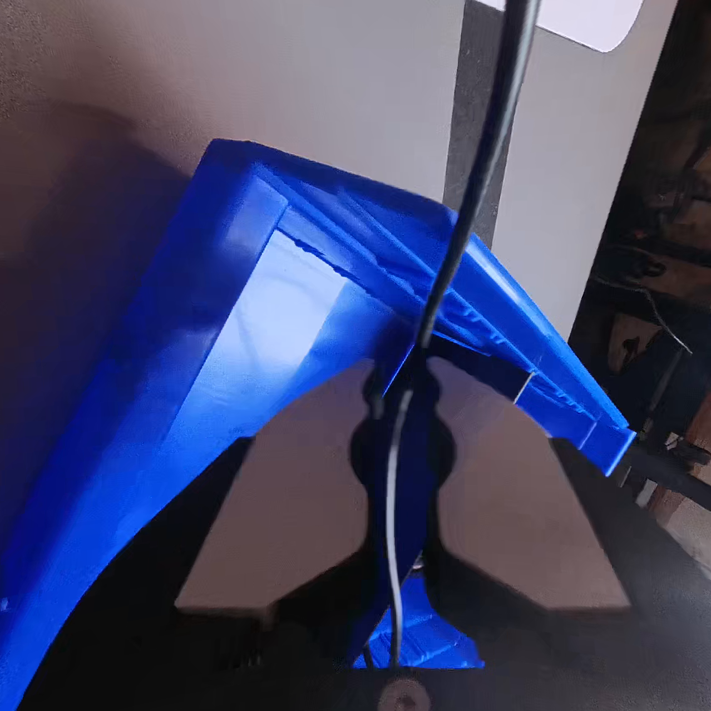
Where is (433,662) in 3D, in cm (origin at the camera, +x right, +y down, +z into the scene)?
(5.5, 21.2, 28.6)

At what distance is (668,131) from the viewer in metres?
1.737

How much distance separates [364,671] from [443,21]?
227 millimetres

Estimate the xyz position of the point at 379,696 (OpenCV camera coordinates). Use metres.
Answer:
(0.003, 0.039, 0.048)

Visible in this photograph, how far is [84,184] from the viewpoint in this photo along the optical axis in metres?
0.146

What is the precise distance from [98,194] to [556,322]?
332 millimetres

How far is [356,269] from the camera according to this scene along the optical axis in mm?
186

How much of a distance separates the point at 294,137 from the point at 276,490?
14.0 cm

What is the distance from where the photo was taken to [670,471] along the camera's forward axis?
415 mm

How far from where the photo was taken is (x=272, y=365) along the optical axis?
20.8cm

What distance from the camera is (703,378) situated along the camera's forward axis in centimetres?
134.8

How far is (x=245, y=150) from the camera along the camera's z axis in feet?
0.394

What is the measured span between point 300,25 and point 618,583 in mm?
184

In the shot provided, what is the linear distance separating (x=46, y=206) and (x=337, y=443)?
0.114m

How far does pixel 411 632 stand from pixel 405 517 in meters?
0.150

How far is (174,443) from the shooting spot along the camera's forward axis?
0.195 metres

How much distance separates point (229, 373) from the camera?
19.6 centimetres

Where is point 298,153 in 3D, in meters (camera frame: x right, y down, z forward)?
(-0.020, -0.074, 0.179)
